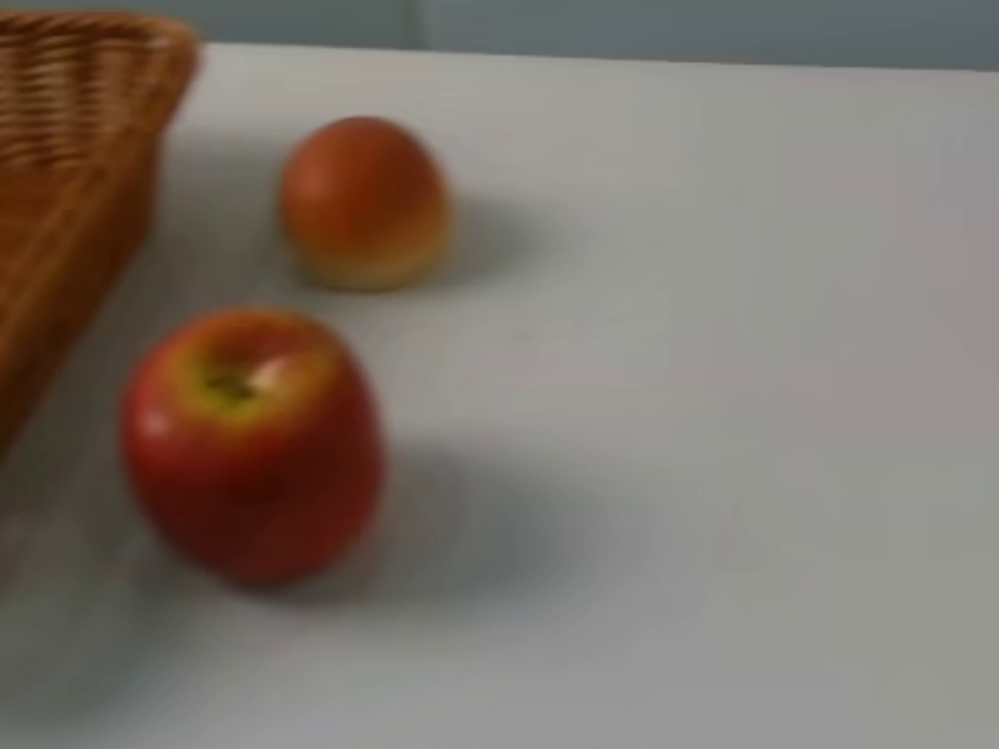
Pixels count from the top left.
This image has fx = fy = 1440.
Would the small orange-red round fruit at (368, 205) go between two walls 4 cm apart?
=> No
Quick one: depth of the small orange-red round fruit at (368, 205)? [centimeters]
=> Roughly 54.7 cm.
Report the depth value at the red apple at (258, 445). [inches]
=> The camera is 16.8 in from the red apple at (258, 445).
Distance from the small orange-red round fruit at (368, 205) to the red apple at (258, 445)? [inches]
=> approx 6.1 in
